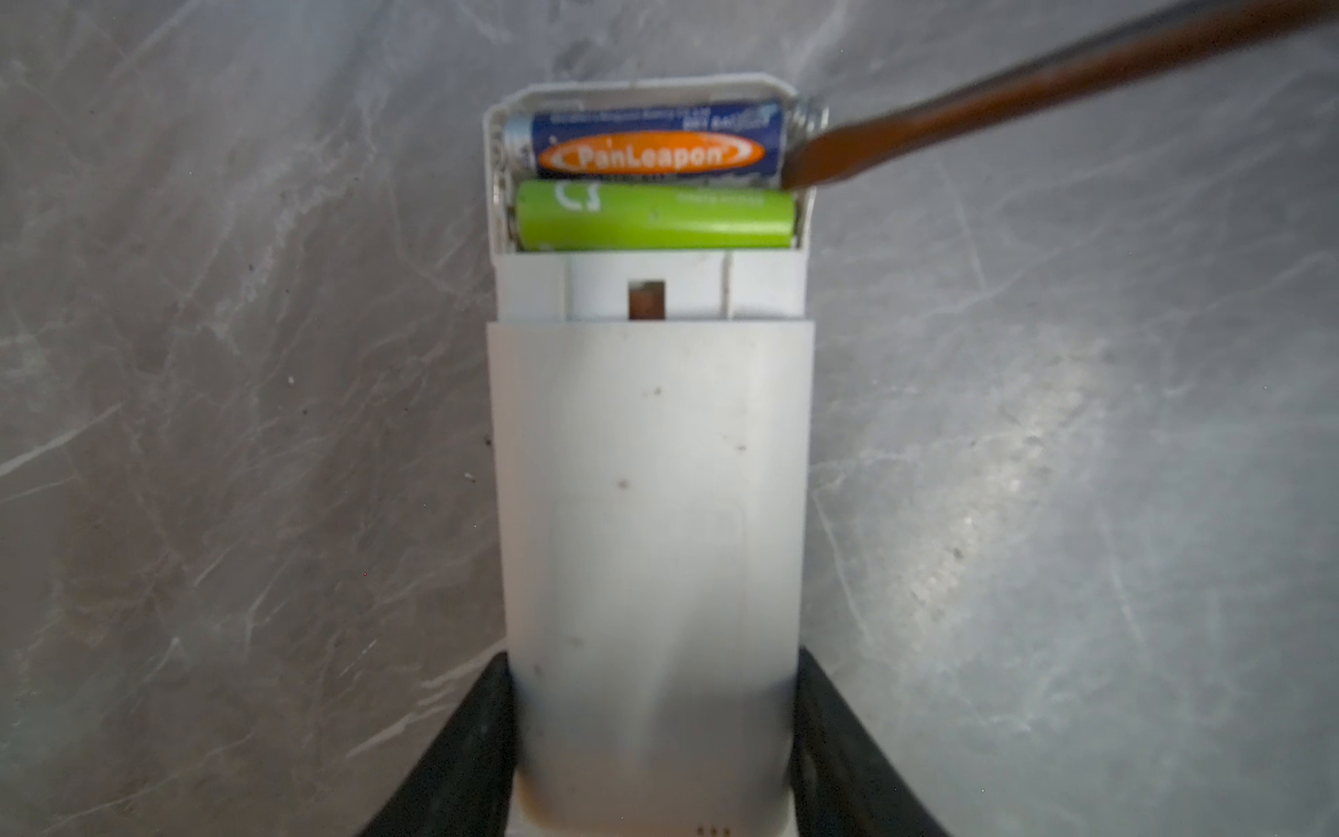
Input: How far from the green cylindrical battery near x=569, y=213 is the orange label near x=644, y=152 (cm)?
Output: 1.4
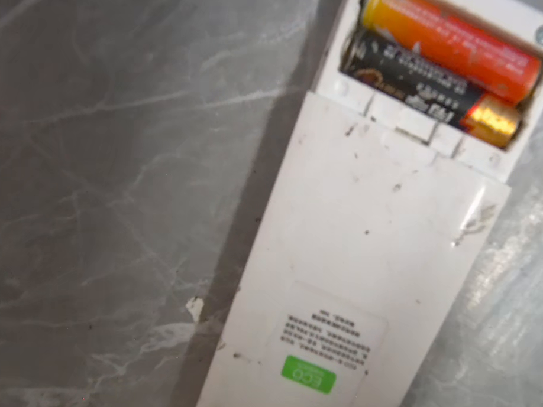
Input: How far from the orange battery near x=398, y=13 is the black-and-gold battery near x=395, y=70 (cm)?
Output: 1.1
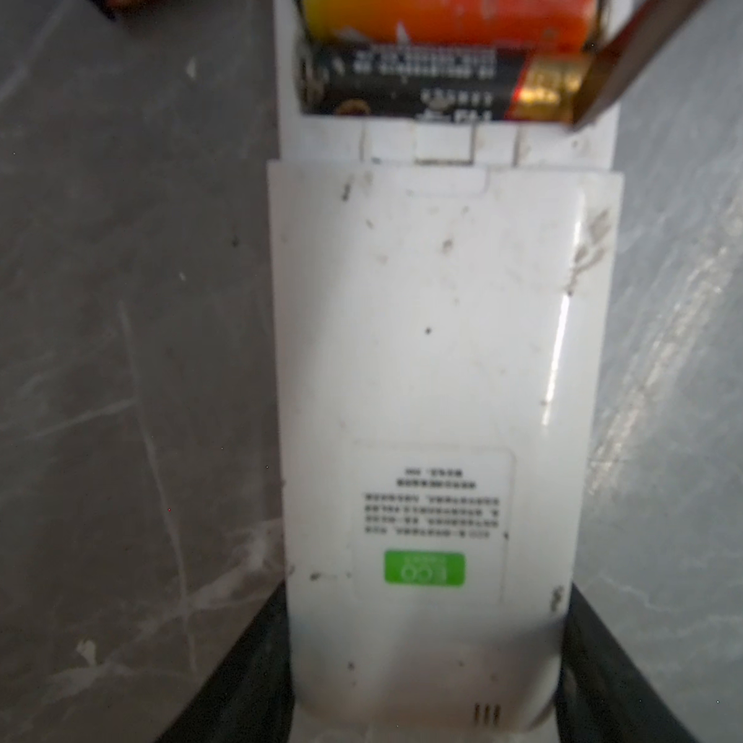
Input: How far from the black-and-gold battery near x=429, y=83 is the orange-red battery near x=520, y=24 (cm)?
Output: 1.5
